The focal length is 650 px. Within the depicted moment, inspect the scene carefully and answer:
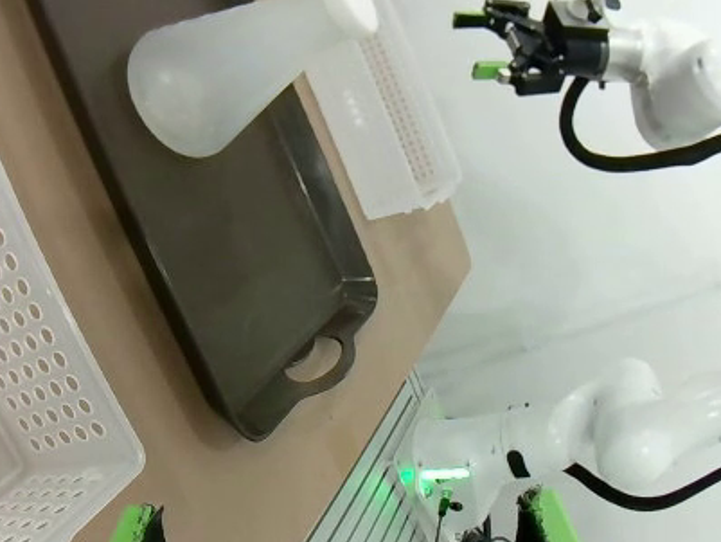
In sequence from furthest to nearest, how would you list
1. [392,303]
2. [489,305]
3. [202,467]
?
[489,305] > [392,303] > [202,467]

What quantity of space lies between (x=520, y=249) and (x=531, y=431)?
35.95 inches

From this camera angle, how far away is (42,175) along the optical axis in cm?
35.6

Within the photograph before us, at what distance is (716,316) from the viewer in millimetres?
1679

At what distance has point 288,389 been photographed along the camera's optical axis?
490mm

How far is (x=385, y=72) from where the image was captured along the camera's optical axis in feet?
2.900

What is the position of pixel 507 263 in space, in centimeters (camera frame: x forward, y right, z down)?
(182.5, 42.0, -2.4)

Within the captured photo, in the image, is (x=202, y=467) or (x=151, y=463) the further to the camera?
(x=202, y=467)

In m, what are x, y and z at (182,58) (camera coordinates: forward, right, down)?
(0.417, -0.119, -0.146)

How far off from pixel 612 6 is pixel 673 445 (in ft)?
1.928

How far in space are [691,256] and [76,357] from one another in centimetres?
174.5

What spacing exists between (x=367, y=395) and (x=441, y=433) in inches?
17.25

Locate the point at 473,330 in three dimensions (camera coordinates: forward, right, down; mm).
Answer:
(1908, 337, 173)

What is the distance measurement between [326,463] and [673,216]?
1.446 m

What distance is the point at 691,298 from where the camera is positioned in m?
1.691

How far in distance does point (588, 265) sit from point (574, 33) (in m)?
1.186

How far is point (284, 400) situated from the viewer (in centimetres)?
47.5

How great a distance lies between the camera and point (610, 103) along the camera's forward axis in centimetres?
158.6

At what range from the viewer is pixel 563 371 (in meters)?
1.873

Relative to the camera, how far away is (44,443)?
0.278 m

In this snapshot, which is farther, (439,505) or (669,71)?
(439,505)

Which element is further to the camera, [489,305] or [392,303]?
[489,305]

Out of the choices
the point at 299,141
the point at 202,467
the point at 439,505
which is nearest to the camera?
the point at 202,467
